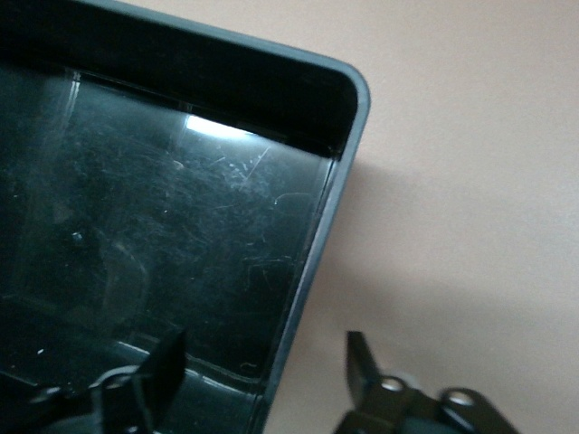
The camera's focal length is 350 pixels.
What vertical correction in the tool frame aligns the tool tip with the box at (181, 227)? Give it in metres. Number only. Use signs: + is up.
0.045
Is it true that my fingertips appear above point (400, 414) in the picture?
yes
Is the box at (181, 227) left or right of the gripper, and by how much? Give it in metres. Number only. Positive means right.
-0.063
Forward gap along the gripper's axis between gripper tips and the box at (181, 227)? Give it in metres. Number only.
0.080
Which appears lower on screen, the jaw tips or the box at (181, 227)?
the jaw tips
